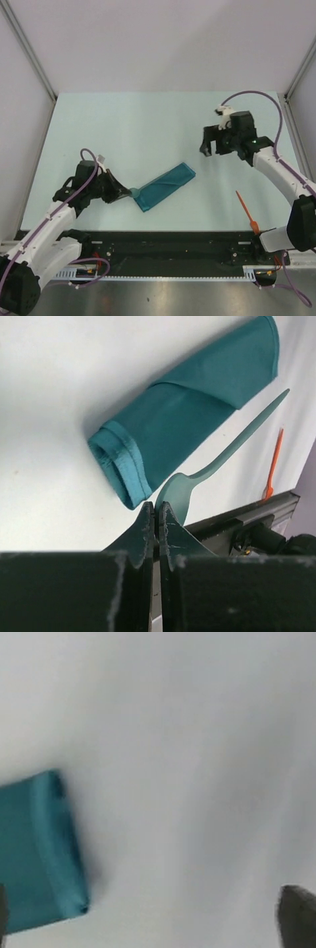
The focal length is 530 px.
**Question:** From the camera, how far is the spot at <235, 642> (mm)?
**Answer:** 284

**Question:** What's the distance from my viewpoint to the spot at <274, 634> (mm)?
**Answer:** 280

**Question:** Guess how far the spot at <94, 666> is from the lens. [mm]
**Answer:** 303

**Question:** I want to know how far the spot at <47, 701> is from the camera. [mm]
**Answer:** 310

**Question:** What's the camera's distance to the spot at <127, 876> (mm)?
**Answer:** 294

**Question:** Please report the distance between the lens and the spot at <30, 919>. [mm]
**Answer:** 280

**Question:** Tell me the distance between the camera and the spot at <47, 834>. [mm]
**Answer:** 276

